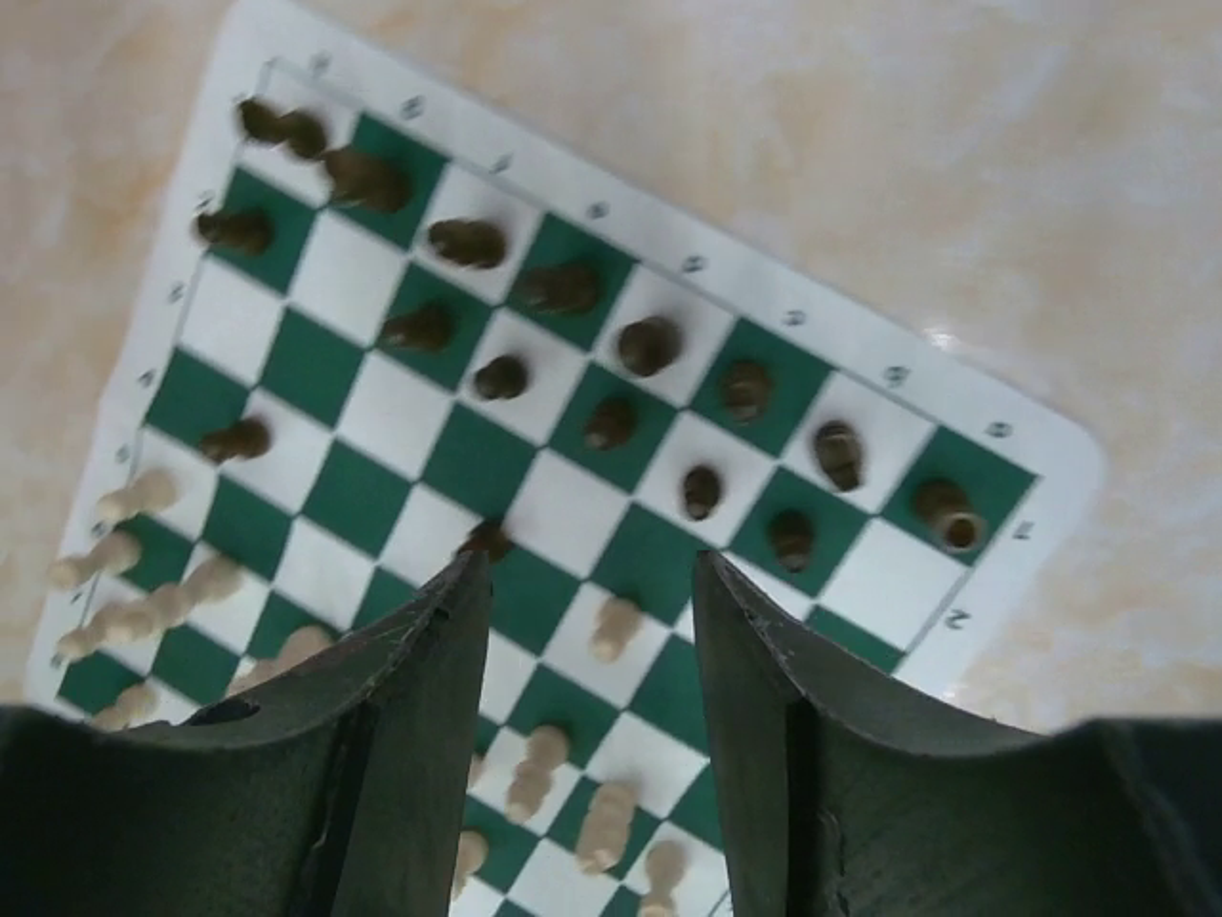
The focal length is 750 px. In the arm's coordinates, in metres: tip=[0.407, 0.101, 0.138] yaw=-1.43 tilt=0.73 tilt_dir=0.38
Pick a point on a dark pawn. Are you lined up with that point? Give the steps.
Dark pawn: pixel (652, 342)
Where the gripper would land if lowered vertically: (666, 466)
Offset right in the picture ≈ 0.000 m
Offset up in the picture ≈ 0.043 m
Picture right, in the arm's axes = (cos(yaw), sin(yaw)) = (cos(-1.43), sin(-1.43)) = (0.140, -0.990)
Picture up, in the arm's axes = (-sin(yaw), cos(yaw)) = (0.990, 0.140)
Move = offset right * picture right + offset up * picture up = 0.000 * (0.140, -0.990) + 0.043 * (0.990, 0.140) = (0.043, 0.006) m
New position = tip + move = (0.407, 0.101) + (0.043, 0.006) = (0.450, 0.107) m
Length of the move = sqrt(0.043^2 + 0.006^2) = 0.043 m
Lined up (within 0.02 m)? 0.043 >= 0.02, so no
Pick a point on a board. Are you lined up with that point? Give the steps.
Board: pixel (388, 459)
Where the gripper would land if lowered vertically: (666, 466)
Offset right in the picture ≈ -0.106 m
Offset up in the picture ≈ -0.002 m
Picture right, in the arm's axes = (cos(yaw), sin(yaw)) = (cos(-1.43), sin(-1.43)) = (0.140, -0.990)
Picture up, in the arm's axes = (-sin(yaw), cos(yaw)) = (0.990, 0.140)
Move = offset right * picture right + offset up * picture up = -0.106 * (0.140, -0.990) + (-0.002) * (0.990, 0.140) = (-0.017, 0.105) m
New position = tip + move = (0.407, 0.101) + (-0.017, 0.105) = (0.390, 0.206) m
Length of the move = sqrt((-0.017)^2 + 0.105^2) = 0.106 m
Lined up (within 0.02 m)? 0.106 >= 0.02, so no
